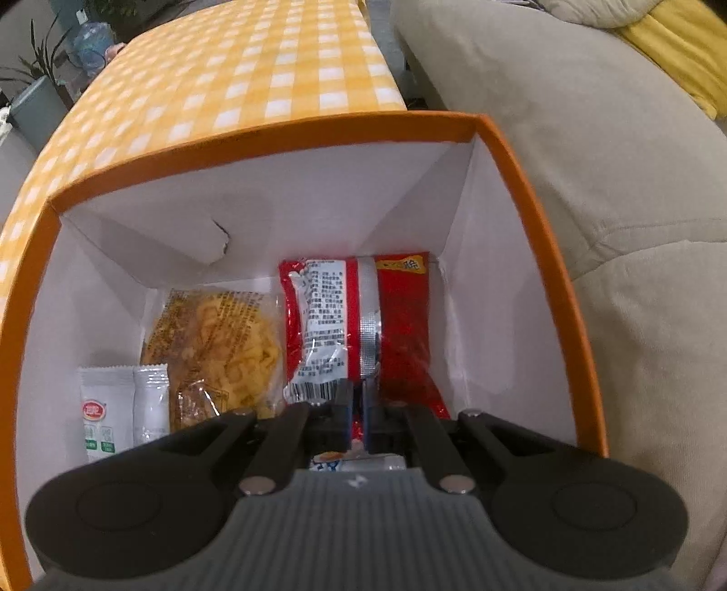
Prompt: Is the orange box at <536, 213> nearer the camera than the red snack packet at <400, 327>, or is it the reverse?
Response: The orange box

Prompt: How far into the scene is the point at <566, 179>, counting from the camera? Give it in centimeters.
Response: Roughly 31.4 cm

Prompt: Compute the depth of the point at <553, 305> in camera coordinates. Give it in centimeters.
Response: Roughly 9.5 cm

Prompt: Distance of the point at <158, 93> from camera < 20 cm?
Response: No

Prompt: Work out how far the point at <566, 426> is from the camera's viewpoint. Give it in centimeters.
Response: Roughly 8.5 cm

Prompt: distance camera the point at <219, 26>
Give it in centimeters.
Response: Roughly 46.3 cm

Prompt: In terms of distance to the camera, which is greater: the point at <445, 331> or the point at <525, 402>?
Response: The point at <445, 331>

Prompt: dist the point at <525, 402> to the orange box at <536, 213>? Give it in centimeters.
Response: Roughly 7.0 cm

